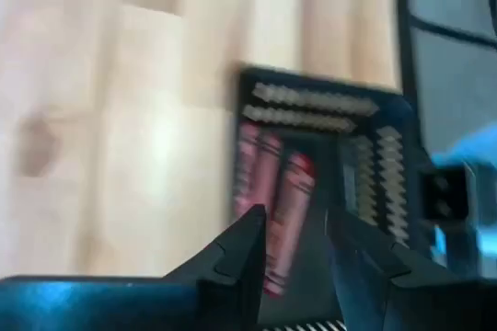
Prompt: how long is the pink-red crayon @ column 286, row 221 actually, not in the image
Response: around 9.2 cm

